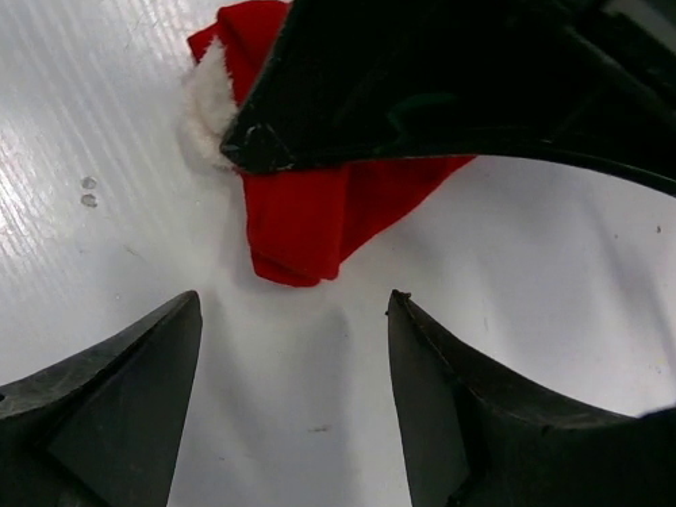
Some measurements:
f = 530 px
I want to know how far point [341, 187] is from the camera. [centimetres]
15.9 cm from the camera.
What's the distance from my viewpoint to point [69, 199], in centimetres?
Estimated at 15.3 cm.
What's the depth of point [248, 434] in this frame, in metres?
Its depth is about 0.175 m.
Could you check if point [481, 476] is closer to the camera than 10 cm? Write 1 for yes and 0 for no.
1
